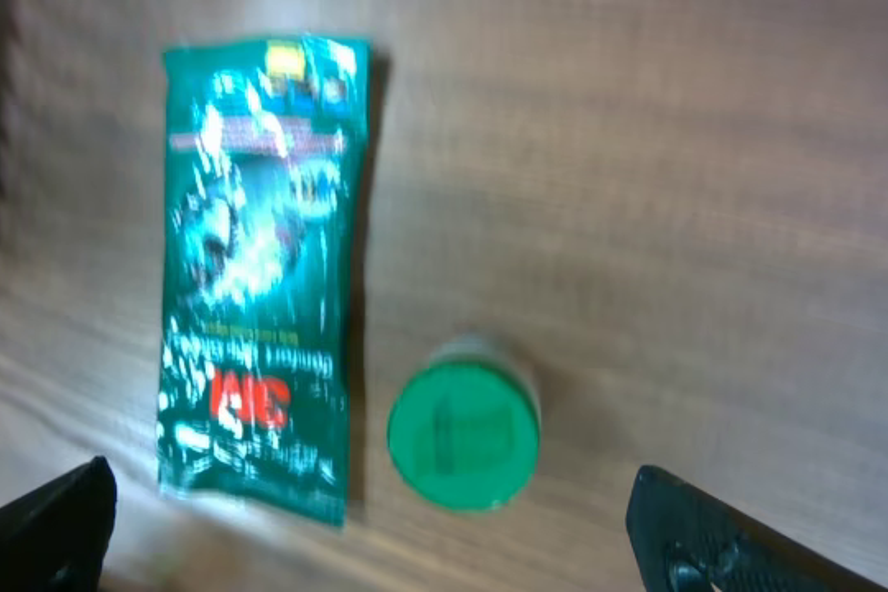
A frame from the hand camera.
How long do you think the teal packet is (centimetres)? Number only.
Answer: 28.0
